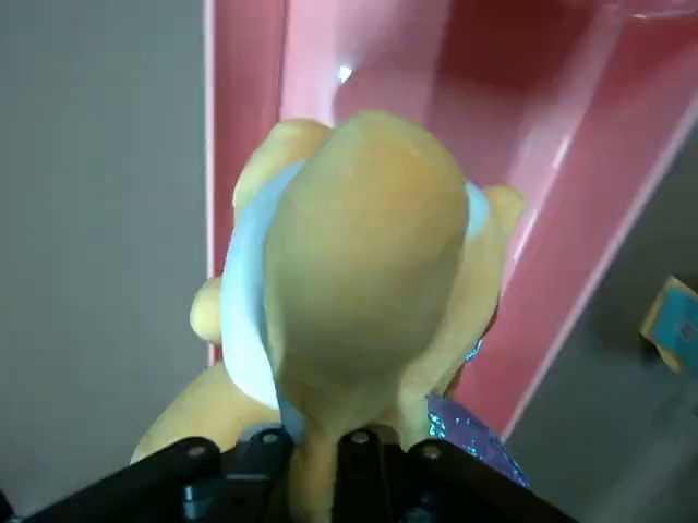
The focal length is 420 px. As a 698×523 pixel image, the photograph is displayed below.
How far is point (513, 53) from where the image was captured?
0.929 ft

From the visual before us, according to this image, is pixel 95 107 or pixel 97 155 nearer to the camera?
pixel 95 107

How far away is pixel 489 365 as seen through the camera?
0.384 meters

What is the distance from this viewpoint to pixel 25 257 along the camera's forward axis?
0.431 m

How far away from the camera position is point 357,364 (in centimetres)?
11.2

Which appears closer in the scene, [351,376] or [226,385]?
[351,376]

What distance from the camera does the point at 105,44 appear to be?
0.314 metres

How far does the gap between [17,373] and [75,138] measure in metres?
0.352

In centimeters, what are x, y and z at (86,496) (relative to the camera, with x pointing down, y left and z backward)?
(4.8, 5.5, -8.7)

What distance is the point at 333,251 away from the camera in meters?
0.099

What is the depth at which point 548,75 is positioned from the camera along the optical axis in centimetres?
28.6

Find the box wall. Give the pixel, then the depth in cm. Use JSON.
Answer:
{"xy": [245, 110], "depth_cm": 26.8}

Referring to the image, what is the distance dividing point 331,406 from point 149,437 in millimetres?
82

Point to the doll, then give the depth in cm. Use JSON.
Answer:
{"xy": [366, 250], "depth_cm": 9.9}

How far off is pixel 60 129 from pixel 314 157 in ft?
1.157

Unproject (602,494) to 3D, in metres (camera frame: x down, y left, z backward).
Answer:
(0.271, -0.300, -0.500)

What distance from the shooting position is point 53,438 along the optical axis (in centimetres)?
59.4

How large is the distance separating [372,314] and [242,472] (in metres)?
0.046

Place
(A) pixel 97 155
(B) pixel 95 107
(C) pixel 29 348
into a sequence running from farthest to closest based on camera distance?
1. (C) pixel 29 348
2. (A) pixel 97 155
3. (B) pixel 95 107
